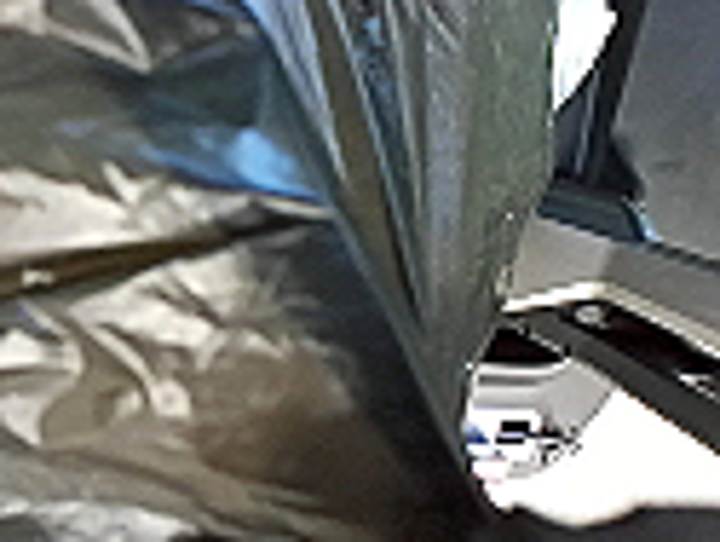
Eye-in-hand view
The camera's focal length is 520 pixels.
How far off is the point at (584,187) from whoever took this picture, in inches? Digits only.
17.1
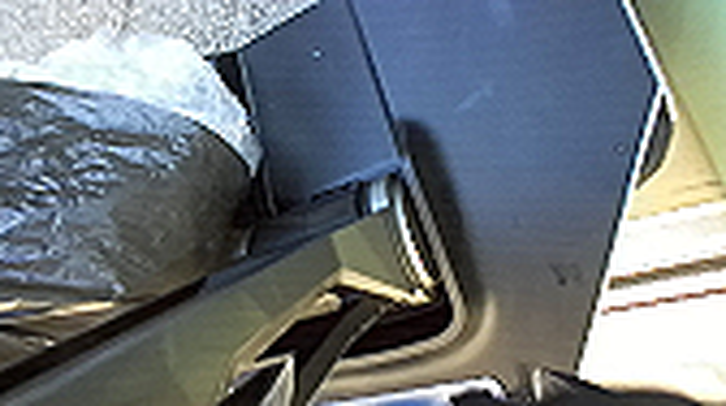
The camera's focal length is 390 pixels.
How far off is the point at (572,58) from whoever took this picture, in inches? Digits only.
13.6
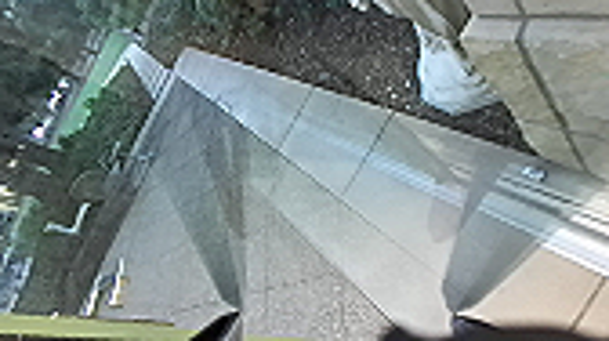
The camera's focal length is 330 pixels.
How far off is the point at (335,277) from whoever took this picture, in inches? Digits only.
55.4
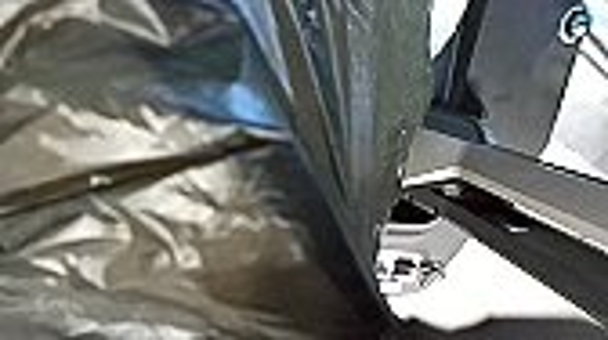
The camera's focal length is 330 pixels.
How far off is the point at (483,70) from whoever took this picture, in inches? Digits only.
19.3
